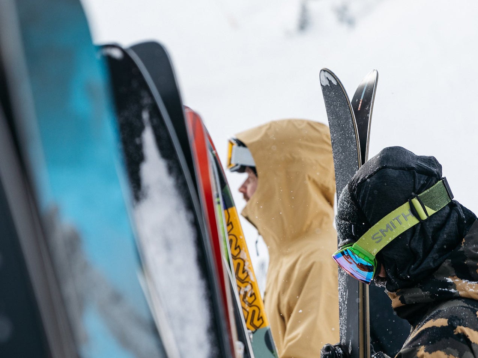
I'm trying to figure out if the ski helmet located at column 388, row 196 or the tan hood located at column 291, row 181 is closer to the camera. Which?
the ski helmet
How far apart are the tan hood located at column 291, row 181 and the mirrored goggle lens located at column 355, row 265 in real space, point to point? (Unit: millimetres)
917 mm
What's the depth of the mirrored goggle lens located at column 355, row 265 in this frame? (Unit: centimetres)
189.2 cm
